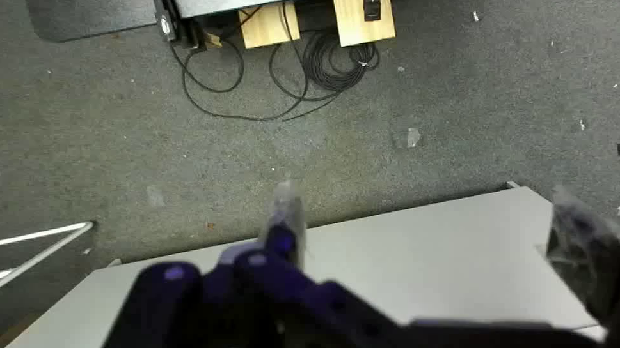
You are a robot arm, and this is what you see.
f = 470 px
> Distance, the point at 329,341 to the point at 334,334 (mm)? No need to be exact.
2 mm
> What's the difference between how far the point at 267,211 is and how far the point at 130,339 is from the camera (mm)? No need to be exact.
1323 mm
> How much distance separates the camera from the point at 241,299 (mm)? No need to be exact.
111 mm
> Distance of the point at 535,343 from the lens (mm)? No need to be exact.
90 mm
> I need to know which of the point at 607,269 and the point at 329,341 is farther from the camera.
the point at 607,269
